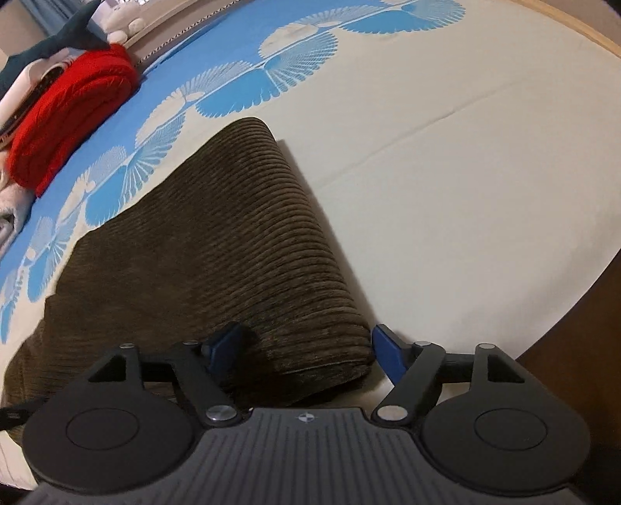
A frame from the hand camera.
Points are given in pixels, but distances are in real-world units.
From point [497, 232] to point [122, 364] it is 9.8 inches.
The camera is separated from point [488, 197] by 8.2 inches.
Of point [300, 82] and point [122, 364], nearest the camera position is point [122, 364].
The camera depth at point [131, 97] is 27.6 inches.
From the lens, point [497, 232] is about 7.7 inches away.
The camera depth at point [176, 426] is 2.0 inches.
